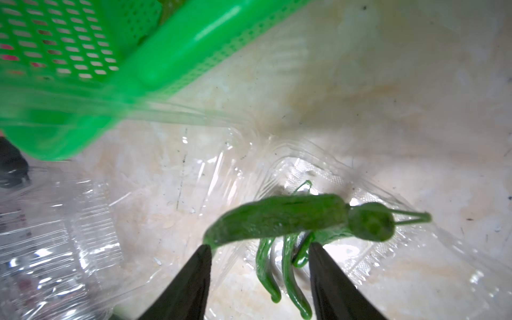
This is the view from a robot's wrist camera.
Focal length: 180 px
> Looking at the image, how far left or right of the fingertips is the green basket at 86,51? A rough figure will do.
16 centimetres left, approximately.
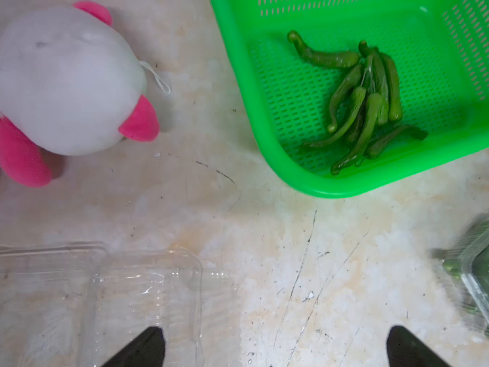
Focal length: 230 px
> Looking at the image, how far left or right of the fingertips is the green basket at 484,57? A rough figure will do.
29 centimetres right, approximately.
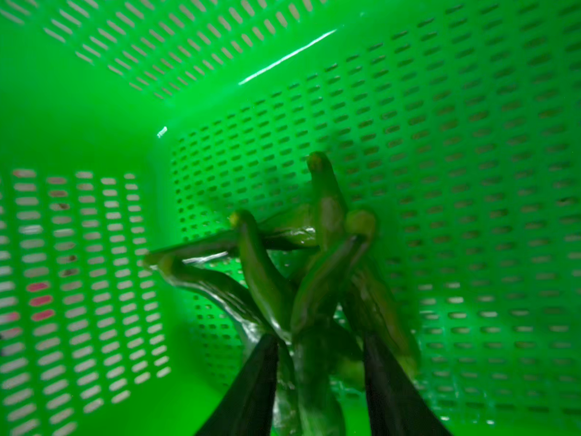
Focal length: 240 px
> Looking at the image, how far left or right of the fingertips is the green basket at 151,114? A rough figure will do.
12 centimetres left, approximately.
